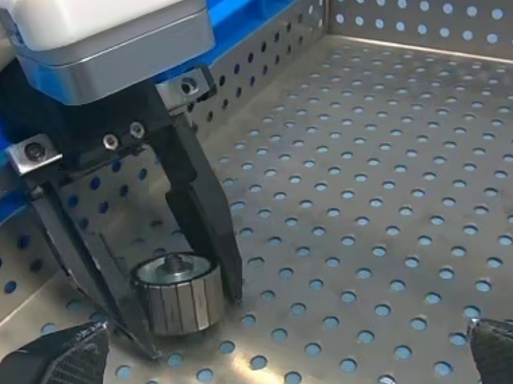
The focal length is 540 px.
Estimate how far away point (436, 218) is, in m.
0.285
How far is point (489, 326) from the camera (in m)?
0.097
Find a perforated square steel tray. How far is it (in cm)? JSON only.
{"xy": [439, 156], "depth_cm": 31.9}
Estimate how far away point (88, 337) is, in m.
0.092
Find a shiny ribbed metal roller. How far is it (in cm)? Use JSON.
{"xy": [179, 285], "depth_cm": 21.7}
